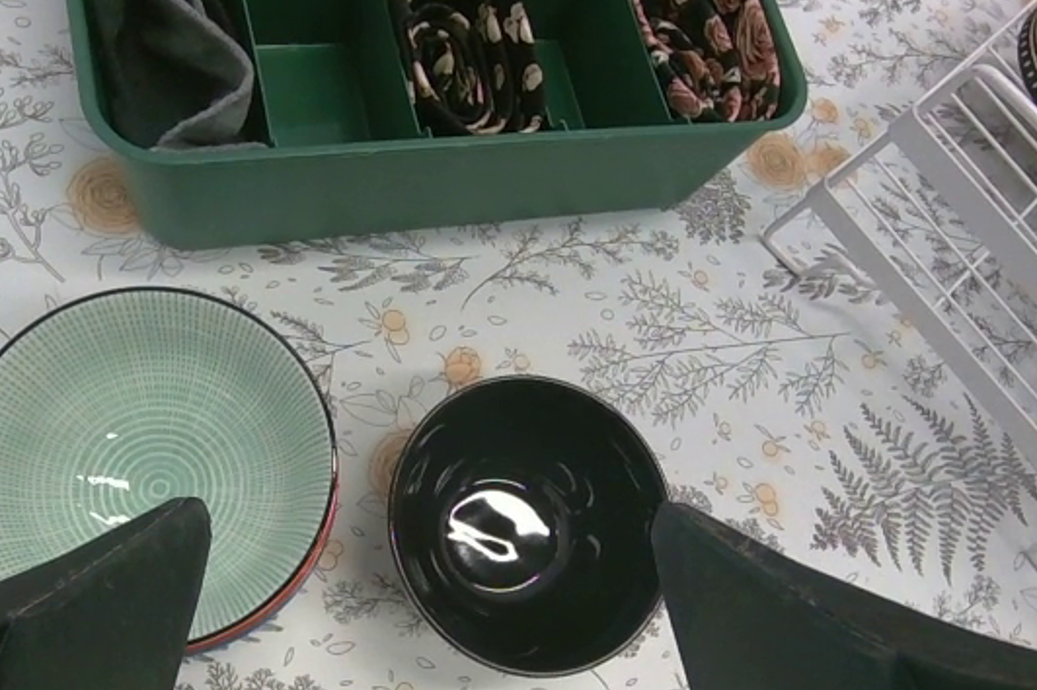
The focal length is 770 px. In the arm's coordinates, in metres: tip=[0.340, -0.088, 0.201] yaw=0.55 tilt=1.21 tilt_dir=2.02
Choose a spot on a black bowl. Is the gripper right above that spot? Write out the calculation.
Black bowl: pixel (527, 488)
Where the gripper would land: (321, 603)
Gap right in the picture ≈ 0.081 m
Gap up in the picture ≈ 0.049 m
Picture right, in the arm's axes = (cos(yaw), sin(yaw)) = (cos(0.55), sin(0.55)) = (0.853, 0.523)
Picture up, in the arm's axes = (-sin(yaw), cos(yaw)) = (-0.523, 0.853)
Move = gap right * picture right + gap up * picture up = 0.081 * (0.853, 0.523) + 0.049 * (-0.523, 0.853) = (0.043, 0.084) m
New position = tip + move = (0.340, -0.088) + (0.043, 0.084) = (0.383, -0.004) m
Distance to move = sqrt(0.043^2 + 0.084^2) = 0.094 m
Lined up (within 0.02 m)? 0.094 >= 0.02, so no
